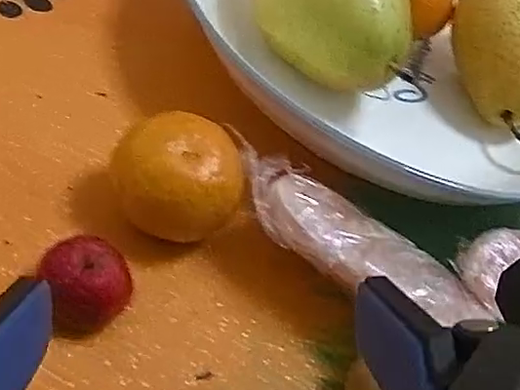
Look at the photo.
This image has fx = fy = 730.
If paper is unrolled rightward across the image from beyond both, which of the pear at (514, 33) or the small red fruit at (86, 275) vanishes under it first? The small red fruit.
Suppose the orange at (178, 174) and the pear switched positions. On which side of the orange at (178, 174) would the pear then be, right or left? Left.
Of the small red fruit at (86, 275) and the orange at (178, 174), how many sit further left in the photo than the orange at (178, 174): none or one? One.
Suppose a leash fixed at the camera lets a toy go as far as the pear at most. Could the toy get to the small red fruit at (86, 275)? Yes.
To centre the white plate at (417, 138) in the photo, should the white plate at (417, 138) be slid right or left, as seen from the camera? Left.
